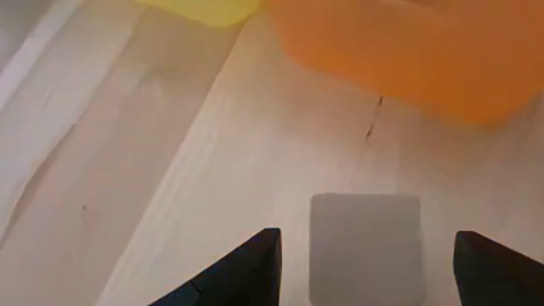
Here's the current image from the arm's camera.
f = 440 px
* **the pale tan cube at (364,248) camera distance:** 11.1 centimetres
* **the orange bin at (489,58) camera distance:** 13.4 centimetres
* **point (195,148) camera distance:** 19.4 centimetres
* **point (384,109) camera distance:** 19.1 centimetres
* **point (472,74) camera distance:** 14.7 centimetres
